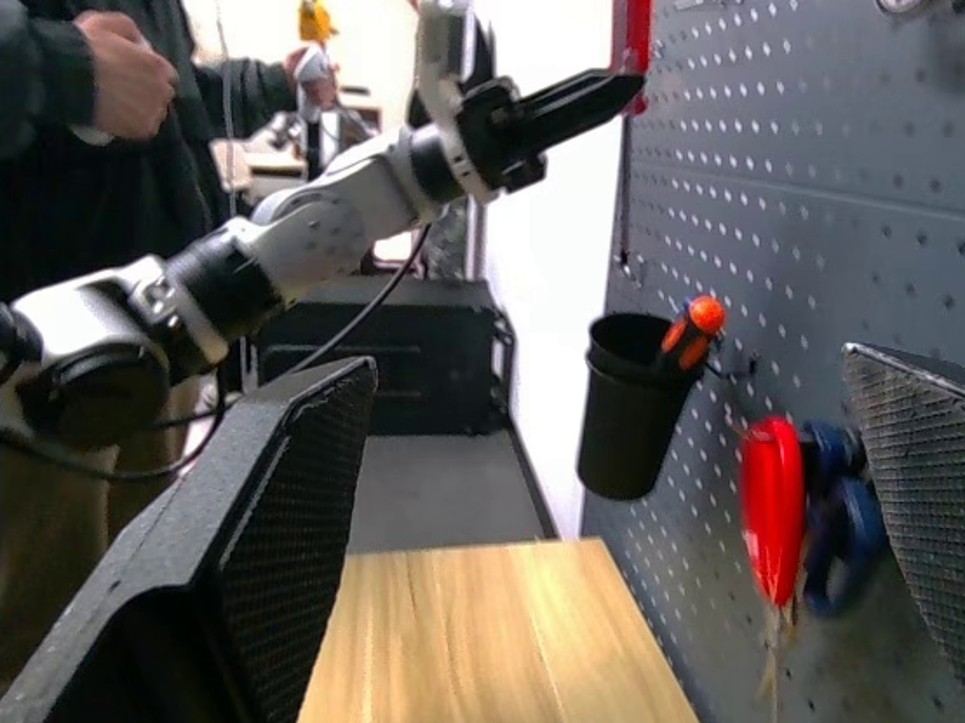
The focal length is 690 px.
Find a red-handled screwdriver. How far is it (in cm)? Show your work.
Location: (699, 324)
Opposite edges: (673, 326), (708, 348)
Size in pixels = sqrt((708 - 673)^2 + (348 - 326)^2) = 41 px
Actual size: about 2.5 cm
Distance = focal length * actual size / size in pixels = 690 * 2.5 / 41 = 42.1 cm
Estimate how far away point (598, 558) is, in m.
0.699
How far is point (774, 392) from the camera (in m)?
0.435
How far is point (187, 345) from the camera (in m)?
0.375
